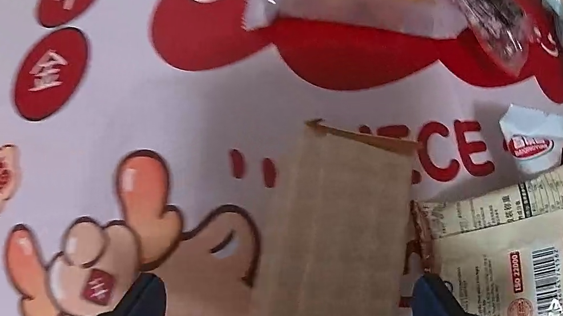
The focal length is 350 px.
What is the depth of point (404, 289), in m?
0.146
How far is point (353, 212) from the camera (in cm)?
13.9
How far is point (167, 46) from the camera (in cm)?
17.1
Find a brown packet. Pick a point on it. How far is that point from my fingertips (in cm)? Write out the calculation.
Where the fingertips would meet: pixel (283, 276), depth ≈ 13.1 cm
Brown packet: pixel (323, 309), depth ≈ 12.8 cm
Forward = object depth - fingertip depth = 12.8 - 13.1 = -0.3 cm
Right of the fingertips ≈ 1.5 cm
Down from the fingertips ≈ 1.3 cm
Total distance = √(forward² + right² + down²) = √((-0.3)² + 1.5² + 1.3²) = 2.0 cm
